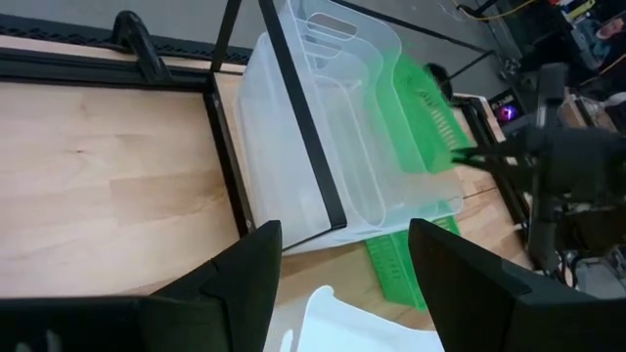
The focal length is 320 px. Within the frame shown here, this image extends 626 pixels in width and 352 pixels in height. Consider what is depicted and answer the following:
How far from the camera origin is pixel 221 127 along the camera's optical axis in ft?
1.159

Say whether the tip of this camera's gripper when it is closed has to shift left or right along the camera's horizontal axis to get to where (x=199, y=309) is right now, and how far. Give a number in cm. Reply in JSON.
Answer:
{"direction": "left", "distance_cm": 2.9}

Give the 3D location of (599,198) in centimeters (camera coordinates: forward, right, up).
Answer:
(25.5, 23.0, -1.6)

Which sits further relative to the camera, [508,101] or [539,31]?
[539,31]

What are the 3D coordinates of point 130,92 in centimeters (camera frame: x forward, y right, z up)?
(31.2, -18.4, 8.6)

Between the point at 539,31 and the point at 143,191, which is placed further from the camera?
the point at 539,31

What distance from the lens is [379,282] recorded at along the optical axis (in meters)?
0.415

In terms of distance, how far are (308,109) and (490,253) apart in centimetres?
14.1

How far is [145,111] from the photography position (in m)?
0.313

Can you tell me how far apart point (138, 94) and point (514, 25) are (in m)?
4.522

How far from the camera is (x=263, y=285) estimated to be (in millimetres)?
83

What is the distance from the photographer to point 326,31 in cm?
30.6

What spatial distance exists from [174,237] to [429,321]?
0.360 meters

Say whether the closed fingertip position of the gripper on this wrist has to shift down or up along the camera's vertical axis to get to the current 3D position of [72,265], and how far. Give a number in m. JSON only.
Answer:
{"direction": "down", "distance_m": 0.047}

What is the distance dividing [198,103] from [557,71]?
368mm

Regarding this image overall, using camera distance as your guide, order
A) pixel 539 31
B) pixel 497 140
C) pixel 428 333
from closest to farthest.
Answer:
pixel 428 333, pixel 497 140, pixel 539 31

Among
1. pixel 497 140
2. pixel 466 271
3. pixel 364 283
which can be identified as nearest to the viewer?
pixel 466 271

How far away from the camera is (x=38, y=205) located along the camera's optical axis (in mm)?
240

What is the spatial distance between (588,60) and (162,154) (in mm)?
4475

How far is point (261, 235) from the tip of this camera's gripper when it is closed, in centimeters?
3.2

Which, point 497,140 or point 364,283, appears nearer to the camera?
point 364,283

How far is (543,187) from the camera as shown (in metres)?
0.296

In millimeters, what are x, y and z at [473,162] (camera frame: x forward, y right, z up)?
(342, 171, 18)

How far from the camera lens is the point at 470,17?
149.36 inches

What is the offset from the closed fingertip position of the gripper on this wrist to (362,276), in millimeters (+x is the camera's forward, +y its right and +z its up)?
(292, 49, -104)

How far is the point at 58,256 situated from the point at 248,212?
15.8 centimetres

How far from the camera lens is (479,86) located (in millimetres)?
3183
